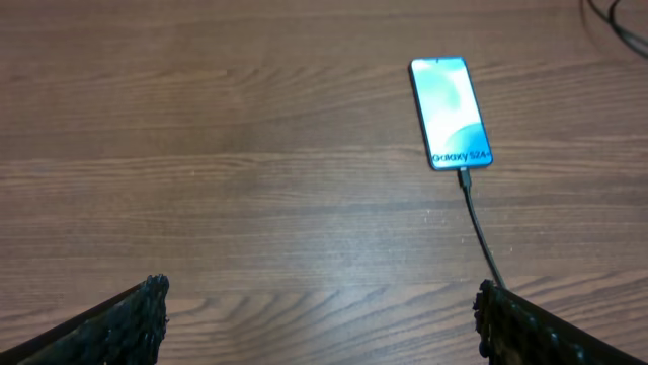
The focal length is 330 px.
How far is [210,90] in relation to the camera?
42.2cm

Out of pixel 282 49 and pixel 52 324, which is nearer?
pixel 52 324

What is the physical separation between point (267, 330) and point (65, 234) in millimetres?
244

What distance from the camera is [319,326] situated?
33.0cm

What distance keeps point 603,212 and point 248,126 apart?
43.2 cm

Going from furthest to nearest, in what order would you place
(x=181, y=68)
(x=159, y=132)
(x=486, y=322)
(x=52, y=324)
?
(x=181, y=68)
(x=159, y=132)
(x=52, y=324)
(x=486, y=322)

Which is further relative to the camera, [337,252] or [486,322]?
[337,252]

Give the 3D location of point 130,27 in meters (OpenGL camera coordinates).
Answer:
(-0.272, 0.217, -0.455)

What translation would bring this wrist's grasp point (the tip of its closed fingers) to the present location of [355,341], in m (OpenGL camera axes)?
(0.032, -0.123, -0.231)

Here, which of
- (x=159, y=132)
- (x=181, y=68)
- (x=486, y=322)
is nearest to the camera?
(x=486, y=322)

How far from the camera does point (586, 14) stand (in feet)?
1.593

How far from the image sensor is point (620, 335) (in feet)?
1.094

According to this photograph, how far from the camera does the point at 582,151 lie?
1.331ft

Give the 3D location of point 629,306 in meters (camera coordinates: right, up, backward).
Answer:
(0.320, -0.130, -0.344)

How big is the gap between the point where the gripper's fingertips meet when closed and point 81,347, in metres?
0.056

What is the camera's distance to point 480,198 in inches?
15.01

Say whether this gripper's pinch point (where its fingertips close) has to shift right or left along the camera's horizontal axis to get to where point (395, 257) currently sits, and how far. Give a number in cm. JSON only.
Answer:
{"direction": "right", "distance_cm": 7.7}

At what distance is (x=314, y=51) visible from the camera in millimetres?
449

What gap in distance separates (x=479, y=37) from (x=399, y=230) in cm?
31.1

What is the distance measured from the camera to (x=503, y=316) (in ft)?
0.275

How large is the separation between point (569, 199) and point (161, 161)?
0.482m

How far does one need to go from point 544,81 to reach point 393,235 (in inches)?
12.02

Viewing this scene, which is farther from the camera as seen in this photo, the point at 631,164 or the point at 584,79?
the point at 584,79

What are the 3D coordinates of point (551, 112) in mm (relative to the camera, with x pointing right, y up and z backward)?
(295, 93, -425)

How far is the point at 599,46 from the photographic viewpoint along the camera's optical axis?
1.526ft

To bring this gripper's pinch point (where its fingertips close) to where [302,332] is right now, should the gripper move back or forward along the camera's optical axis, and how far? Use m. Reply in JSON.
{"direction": "forward", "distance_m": 0.233}

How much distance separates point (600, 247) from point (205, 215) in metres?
0.444
